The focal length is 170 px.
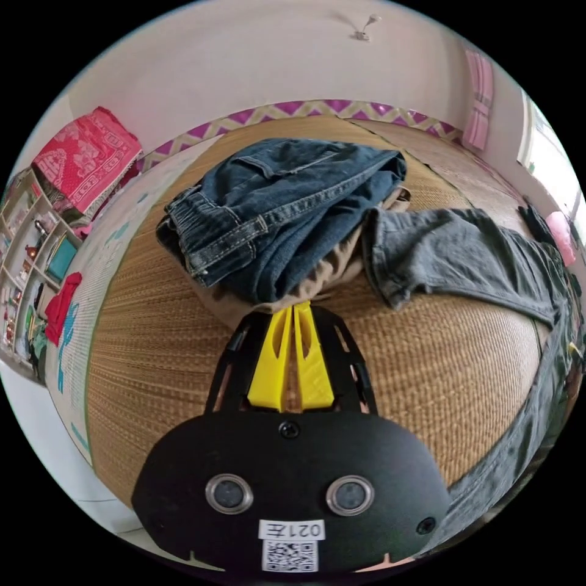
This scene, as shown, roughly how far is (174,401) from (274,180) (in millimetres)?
301

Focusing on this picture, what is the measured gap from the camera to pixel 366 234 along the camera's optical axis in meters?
0.19

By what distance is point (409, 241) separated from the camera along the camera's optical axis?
19.0 centimetres

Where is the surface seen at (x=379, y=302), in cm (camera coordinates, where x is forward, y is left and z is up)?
(18.3, -9.7, -0.6)

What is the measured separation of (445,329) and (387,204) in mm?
205

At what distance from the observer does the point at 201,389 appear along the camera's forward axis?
16.6 cm

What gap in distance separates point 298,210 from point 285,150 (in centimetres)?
21.3

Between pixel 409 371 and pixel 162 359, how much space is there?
308mm

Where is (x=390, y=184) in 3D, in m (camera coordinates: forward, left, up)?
(0.221, -0.157, 0.186)

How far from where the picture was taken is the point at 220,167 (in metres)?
0.23

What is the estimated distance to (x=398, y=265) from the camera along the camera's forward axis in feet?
0.59

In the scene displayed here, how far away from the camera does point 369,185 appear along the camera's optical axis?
201 mm

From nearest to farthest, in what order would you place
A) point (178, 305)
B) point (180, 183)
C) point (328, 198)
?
point (328, 198) < point (178, 305) < point (180, 183)

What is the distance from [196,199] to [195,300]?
0.14 metres

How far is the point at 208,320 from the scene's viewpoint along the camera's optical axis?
0.21 metres

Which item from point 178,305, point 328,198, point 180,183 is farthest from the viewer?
point 180,183

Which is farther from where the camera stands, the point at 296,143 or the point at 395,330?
the point at 296,143

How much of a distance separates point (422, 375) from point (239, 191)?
288mm

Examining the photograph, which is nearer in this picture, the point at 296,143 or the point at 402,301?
the point at 402,301

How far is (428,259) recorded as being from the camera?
0.598ft

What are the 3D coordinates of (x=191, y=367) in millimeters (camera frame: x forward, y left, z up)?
(179, 127, -87)

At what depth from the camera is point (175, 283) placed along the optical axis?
0.806 feet
